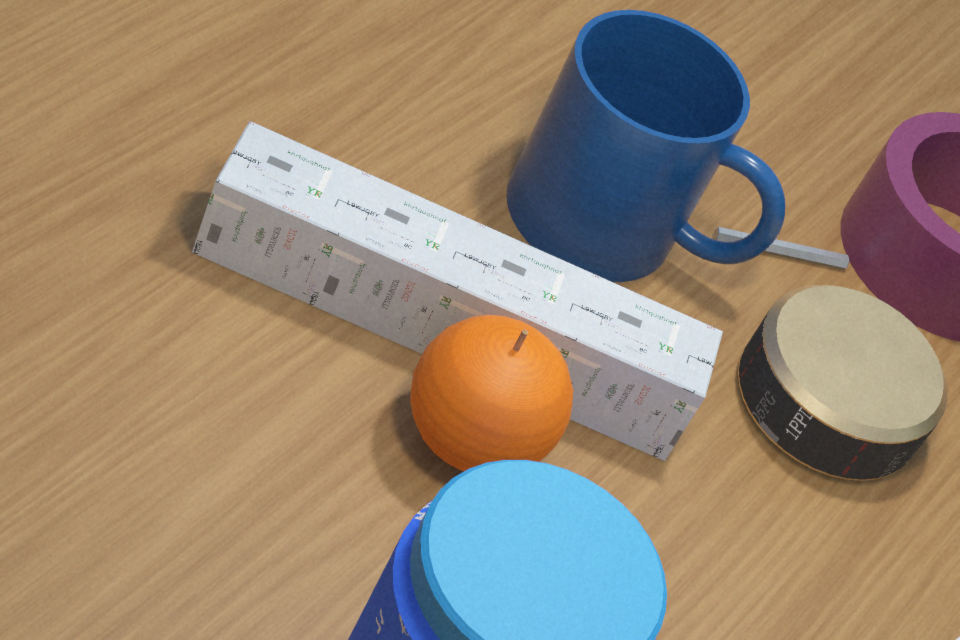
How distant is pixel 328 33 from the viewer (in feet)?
3.222

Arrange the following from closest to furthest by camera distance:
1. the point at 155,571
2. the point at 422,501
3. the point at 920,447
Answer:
1. the point at 155,571
2. the point at 422,501
3. the point at 920,447

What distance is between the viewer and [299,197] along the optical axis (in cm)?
84.5

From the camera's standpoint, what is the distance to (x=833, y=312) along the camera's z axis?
91.6 centimetres

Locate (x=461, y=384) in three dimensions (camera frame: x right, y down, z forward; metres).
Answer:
(-0.007, 0.024, 0.802)

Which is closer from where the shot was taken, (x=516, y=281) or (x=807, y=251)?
(x=516, y=281)

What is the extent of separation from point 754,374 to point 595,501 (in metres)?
0.232

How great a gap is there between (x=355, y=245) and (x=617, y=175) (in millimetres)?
120

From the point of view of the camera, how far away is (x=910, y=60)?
1116mm

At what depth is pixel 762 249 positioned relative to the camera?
3.010ft

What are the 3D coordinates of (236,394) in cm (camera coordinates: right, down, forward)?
(-9.4, 2.9, 82.8)

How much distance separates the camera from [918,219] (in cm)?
95.4

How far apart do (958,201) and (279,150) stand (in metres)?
0.361

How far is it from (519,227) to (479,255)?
8.4cm

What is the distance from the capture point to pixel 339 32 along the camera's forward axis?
3.231 ft

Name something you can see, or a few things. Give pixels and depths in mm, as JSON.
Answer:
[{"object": "can", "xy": [842, 382], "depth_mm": 889}, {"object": "mug", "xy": [630, 171], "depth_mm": 885}]

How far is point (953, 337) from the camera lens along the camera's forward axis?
38.65 inches

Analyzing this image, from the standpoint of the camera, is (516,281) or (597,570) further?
(516,281)
